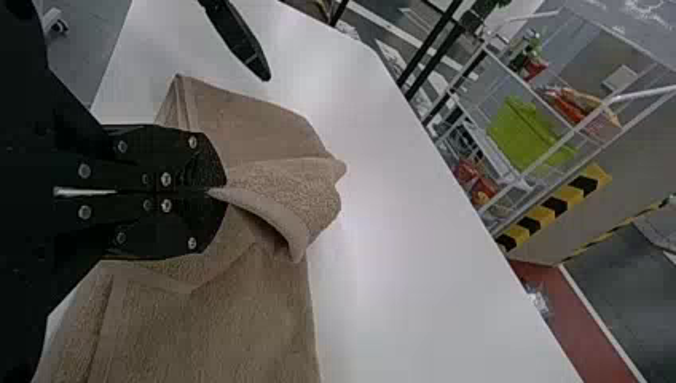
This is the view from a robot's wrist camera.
The surface at (423, 318) and the surface at (628, 359): how much farther off is the second one? Reply in plain English. The surface at (628, 359) is farther by 1.93 m.
So how far is the surface at (517, 117) from the surface at (628, 359)? Reply in plain English. The distance is about 2.01 m.
Which has the larger distance to the camera, the surface at (107, 366) or the surface at (488, 206)? Reply in plain English. I'd go with the surface at (488, 206).
How far is it from the surface at (423, 318) over to the surface at (113, 27)? Reply in plain English. About 2.12 m apart.
Compute the depth of the surface at (113, 27) in camera coordinates. Reply in plain English. 1.77 m or so.
how far between the surface at (488, 206) and the surface at (488, 157)
Reply in plain English. roughly 0.58 m
distance camera the surface at (517, 117)
Reply in plain English. Close to 1.54 m.
Checking: how far is the surface at (488, 157) from my camera right now? Reply in plain English. 2.04 m or so.
